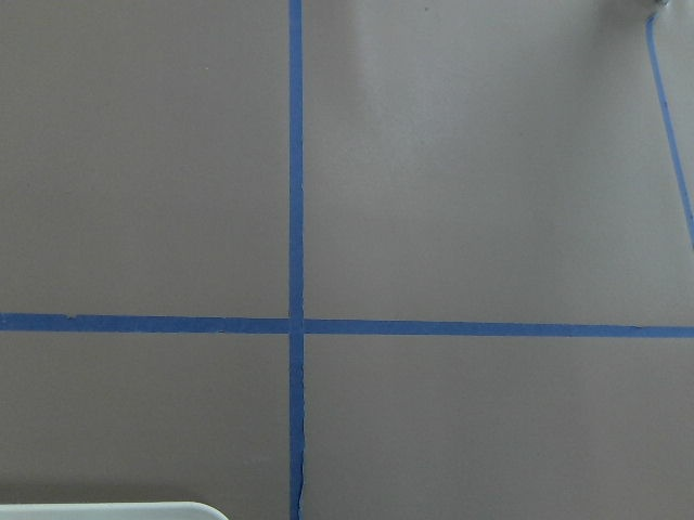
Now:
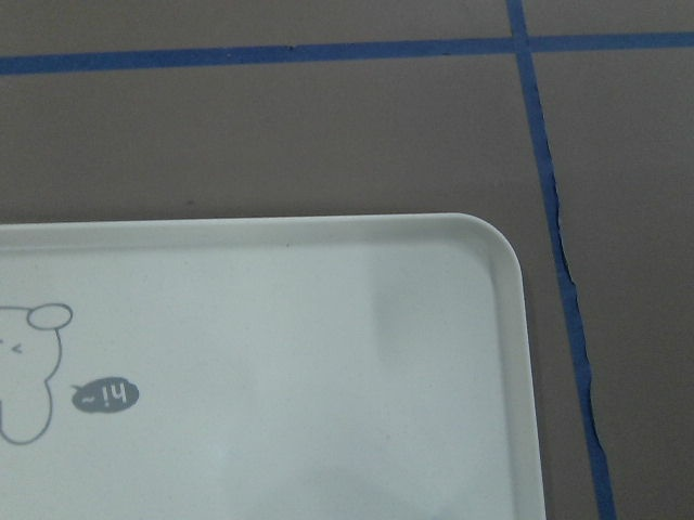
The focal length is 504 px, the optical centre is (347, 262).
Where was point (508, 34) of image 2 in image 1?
[285, 315]
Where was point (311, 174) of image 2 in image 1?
[59, 445]
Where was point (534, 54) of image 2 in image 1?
[306, 335]
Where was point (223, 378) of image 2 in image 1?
out of view
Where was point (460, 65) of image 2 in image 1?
[233, 343]
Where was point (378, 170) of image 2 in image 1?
[131, 443]
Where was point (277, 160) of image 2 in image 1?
[26, 429]
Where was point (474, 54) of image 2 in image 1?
[249, 333]
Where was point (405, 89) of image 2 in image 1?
[174, 363]
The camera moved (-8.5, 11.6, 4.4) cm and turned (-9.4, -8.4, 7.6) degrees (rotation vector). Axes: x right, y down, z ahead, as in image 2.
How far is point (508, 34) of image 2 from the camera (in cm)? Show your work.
Same point in image 1: (285, 315)
Lens distortion: small
Corrected for the turn = (285, 315) rotated by (9.4, 8.4, -7.6) degrees = (361, 235)
Parallax in y = 235 - 34 = 201 px
Pixels from centre = 235 - 262 = -27 px
Depth = (focal length · move down - pixels from centre · move ahead) / parallax = (504 · 11.6 - (-27) · 4.4) / 201 = (5846.4 - (-118.8)) / 201 = 5965.2 / 201 = 29.7 cm
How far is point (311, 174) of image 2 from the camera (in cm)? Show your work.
Same point in image 1: (59, 445)
Lens distortion: small
Corrected for the turn = (59, 445) rotated by (9.4, 8.4, -7.6) degrees = (179, 375)
Parallax in y = 375 - 174 = 201 px
Pixels from centre = 375 - 262 = 113 px
Depth = (focal length · move down - pixels from centre · move ahead) / parallax = (504 · 11.6 - 113 · 4.4) / 201 = (5846.4 - 497.2) / 201 = 5349.2 / 201 = 26.6 cm
